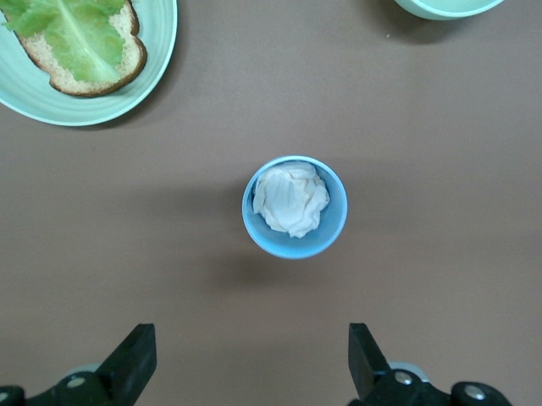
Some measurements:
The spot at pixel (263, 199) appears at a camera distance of 298 mm.
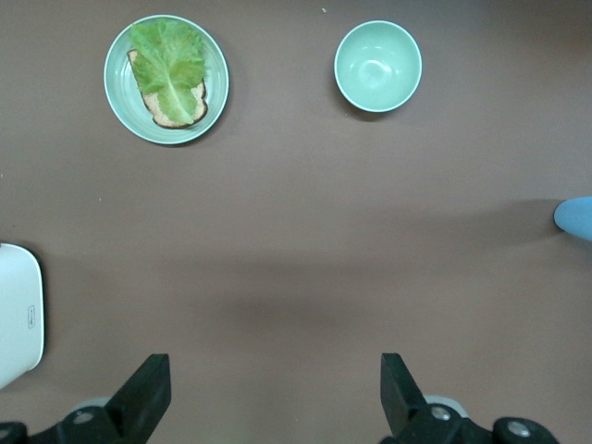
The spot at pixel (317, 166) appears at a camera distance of 616 mm.
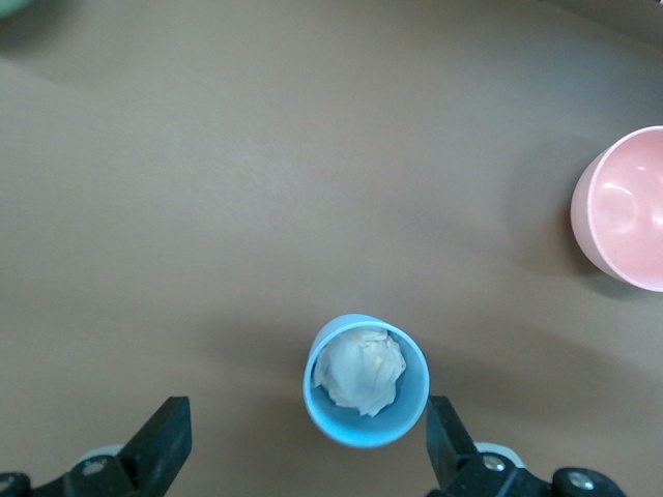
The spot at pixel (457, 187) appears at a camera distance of 360 mm.
